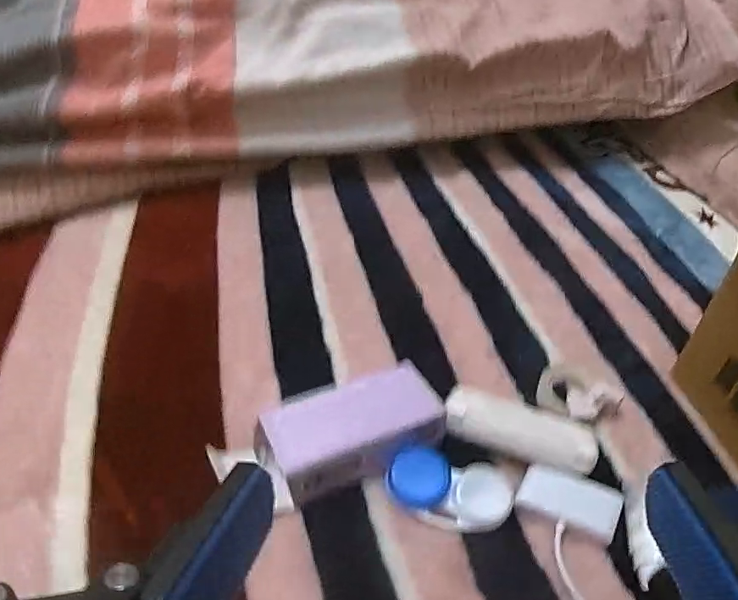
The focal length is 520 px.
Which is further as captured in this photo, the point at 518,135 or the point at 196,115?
the point at 518,135

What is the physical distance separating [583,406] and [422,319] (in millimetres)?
119

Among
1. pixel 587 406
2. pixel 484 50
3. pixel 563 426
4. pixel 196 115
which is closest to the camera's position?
pixel 563 426

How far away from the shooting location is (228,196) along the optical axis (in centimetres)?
44.0

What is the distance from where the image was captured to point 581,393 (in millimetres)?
291

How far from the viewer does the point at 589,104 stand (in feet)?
1.67

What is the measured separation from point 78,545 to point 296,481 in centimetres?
11.6

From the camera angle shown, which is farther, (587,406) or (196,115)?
(196,115)

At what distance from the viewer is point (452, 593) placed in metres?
0.20

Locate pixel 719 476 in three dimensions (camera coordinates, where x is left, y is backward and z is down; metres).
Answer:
(-0.207, -0.247, 0.107)

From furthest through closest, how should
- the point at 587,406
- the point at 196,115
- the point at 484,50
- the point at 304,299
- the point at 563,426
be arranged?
the point at 484,50, the point at 196,115, the point at 304,299, the point at 587,406, the point at 563,426

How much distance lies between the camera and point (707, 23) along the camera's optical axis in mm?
450

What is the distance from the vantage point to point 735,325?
0.826ft

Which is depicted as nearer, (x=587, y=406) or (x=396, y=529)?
(x=396, y=529)

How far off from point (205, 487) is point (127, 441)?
5.3 cm

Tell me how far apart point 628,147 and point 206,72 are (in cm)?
52.1

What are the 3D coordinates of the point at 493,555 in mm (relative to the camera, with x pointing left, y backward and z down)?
(-55, -218, 120)

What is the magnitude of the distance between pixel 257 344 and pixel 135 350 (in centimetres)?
7.8

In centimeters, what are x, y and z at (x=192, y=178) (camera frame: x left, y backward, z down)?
(16.0, -44.0, -10.8)

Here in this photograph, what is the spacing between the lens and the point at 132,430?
0.829 feet

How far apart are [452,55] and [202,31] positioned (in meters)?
0.23

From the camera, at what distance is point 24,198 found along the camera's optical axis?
1.207 ft

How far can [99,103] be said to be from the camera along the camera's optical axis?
1.219ft
